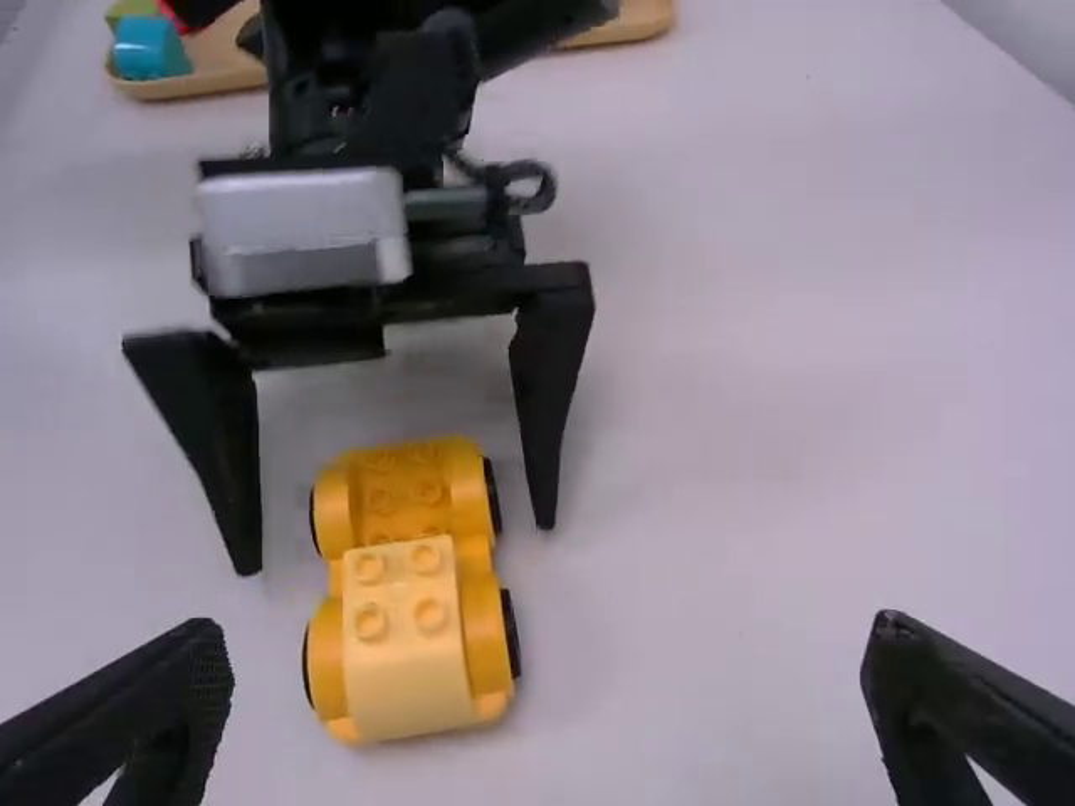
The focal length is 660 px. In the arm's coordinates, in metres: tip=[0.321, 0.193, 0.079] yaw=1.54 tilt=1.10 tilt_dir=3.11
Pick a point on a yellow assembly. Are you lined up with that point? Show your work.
Yellow assembly: pixel (412, 645)
Spot straight below the gripper: (548, 778)
Gap right in the image ≈ -0.036 m
Gap up in the image ≈ 0.026 m
Image right, in the arm's axes = (cos(yaw), sin(yaw)) = (cos(1.54), sin(1.54)) = (0.031, 1.000)
Image up, in the arm's axes = (-sin(yaw), cos(yaw)) = (-1.000, 0.031)
Move = gap right * image right + gap up * image up = -0.036 * (0.031, 1.000) + 0.026 * (-1.000, 0.031) = (-0.027, -0.035) m
Target = tip + move = (0.321, 0.193) + (-0.027, -0.035) = (0.294, 0.158) m
Length of the move = sqrt((-0.027)^2 + (-0.035)^2) = 0.044 m
Lined up (within 0.02 m)? 0.044 >= 0.02, so no
